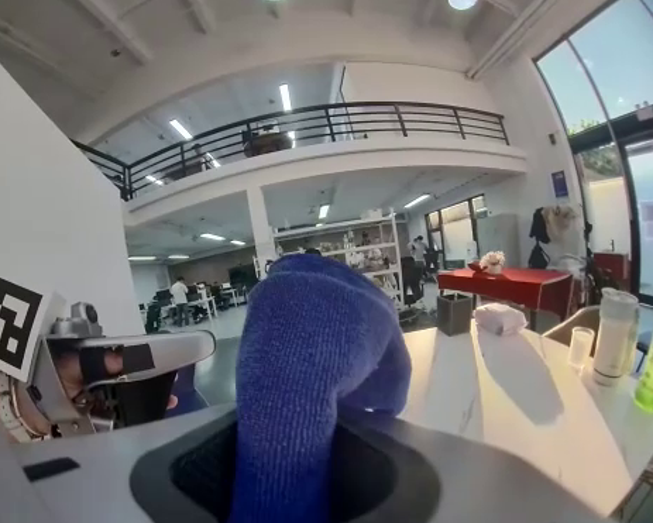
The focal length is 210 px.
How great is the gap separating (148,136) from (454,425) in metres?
8.121

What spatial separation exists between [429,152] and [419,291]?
2.392m

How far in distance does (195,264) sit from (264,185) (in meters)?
5.551

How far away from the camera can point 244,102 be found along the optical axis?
499.9cm

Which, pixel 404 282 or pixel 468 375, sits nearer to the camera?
pixel 468 375

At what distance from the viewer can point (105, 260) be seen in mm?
1098

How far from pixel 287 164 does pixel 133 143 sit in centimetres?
577.1

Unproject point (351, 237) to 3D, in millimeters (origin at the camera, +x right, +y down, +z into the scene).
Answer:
(401, -379, 3426)

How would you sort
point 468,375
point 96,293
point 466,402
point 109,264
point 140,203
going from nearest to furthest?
point 466,402, point 468,375, point 96,293, point 109,264, point 140,203

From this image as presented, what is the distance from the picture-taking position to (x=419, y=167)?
350.8 centimetres

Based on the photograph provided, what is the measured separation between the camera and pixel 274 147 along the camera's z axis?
3.648 meters

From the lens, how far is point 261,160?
3.146 meters

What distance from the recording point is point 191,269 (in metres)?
6.970

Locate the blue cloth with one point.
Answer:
(309, 389)

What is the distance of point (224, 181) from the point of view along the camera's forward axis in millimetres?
3161

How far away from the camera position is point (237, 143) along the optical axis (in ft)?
11.328

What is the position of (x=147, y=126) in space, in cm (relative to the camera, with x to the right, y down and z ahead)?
(-472.8, -411.6, 434.5)

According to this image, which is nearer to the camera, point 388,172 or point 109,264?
point 109,264
